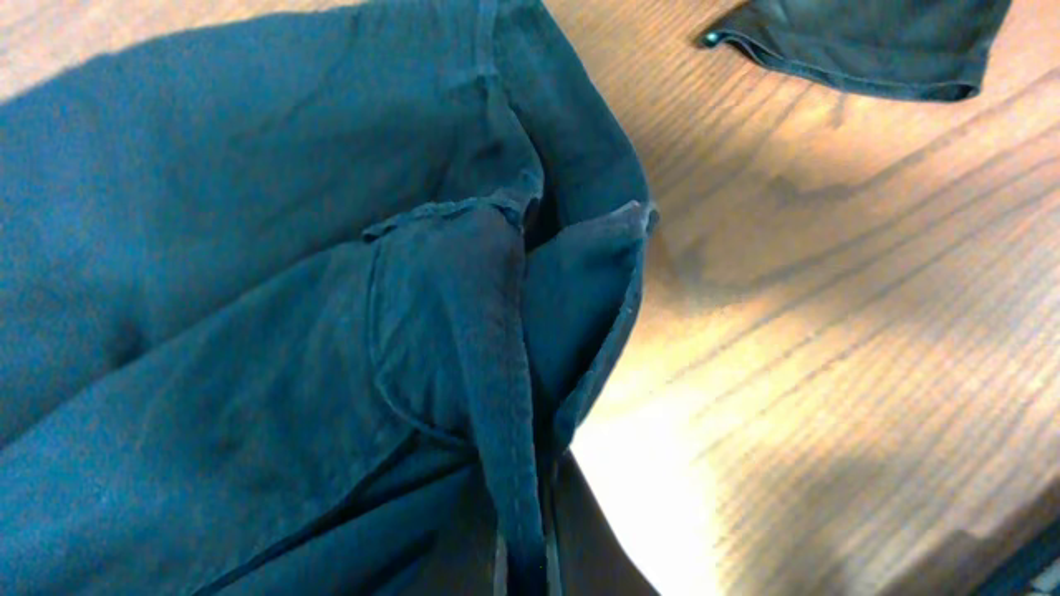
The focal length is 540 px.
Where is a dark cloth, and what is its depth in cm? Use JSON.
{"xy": [888, 48], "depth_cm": 29.5}
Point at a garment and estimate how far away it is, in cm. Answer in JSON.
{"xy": [328, 212], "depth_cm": 30.0}
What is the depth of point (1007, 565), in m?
0.248
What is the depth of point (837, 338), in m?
0.275
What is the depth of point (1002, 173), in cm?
28.3
